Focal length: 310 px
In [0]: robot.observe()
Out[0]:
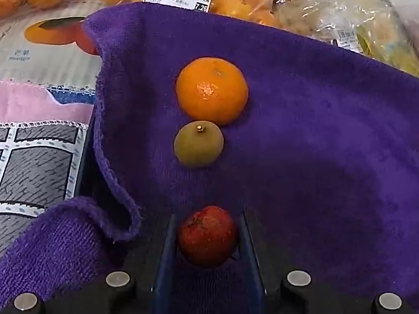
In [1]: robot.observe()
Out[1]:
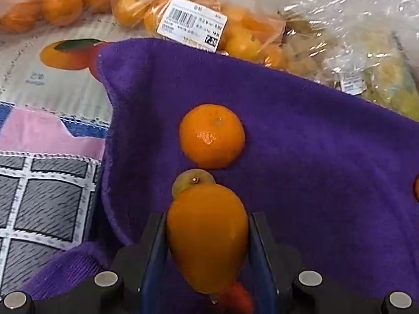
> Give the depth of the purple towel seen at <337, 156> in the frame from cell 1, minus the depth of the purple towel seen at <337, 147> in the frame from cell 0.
1.6in
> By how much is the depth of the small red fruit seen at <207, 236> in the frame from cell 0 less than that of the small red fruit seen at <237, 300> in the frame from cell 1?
1.3in
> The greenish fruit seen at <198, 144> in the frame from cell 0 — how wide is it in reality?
~1.0in
